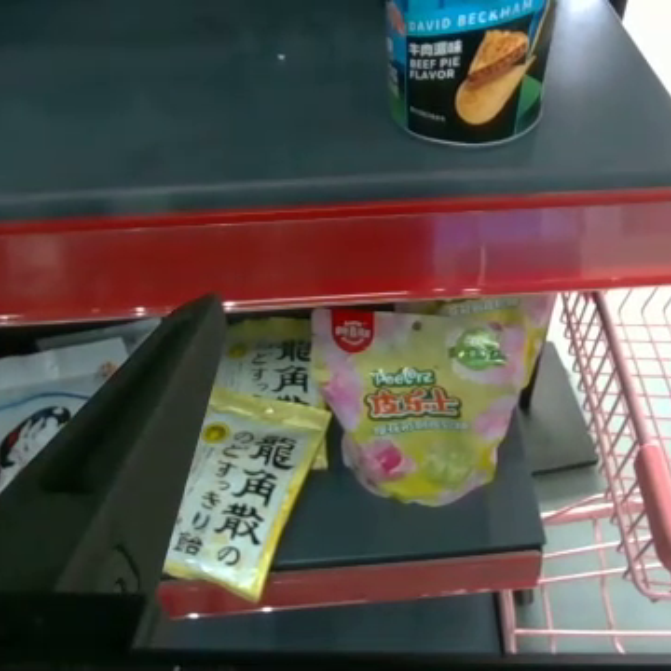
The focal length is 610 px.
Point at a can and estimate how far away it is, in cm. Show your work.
Location: (468, 45)
Endpoints: (388, 72), (545, 72)
Apparent size = 545 - 388 = 157 px
True size ~ 6.0 cm
Depth = focal length * true size / apparent size = 610 * 6.0 / 157 = 23.3 cm
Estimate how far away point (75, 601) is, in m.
0.061
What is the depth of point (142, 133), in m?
0.258
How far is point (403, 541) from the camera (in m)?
0.553
